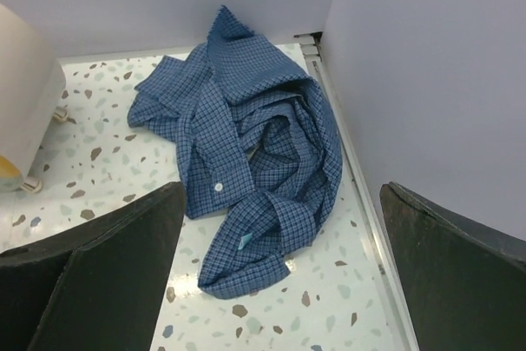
Fingertips to the blue shirt @ (260,142): how far? Roughly 42.2 cm.
